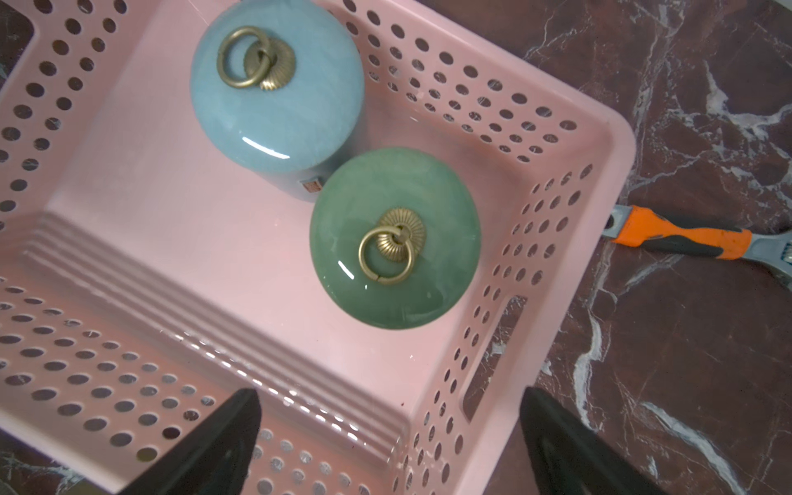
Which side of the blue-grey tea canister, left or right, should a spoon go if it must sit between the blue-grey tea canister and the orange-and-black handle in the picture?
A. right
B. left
A

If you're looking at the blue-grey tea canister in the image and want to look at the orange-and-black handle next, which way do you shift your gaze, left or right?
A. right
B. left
A

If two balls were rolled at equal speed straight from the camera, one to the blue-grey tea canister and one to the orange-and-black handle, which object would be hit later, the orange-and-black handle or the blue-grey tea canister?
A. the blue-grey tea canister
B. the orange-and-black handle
B

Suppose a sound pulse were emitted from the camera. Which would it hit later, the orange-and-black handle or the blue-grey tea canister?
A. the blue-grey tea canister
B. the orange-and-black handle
B

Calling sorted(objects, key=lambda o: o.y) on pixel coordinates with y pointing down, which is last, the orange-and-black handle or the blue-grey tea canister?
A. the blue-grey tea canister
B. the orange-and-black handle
B

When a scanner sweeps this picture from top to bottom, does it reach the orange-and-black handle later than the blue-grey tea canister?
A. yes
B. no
A

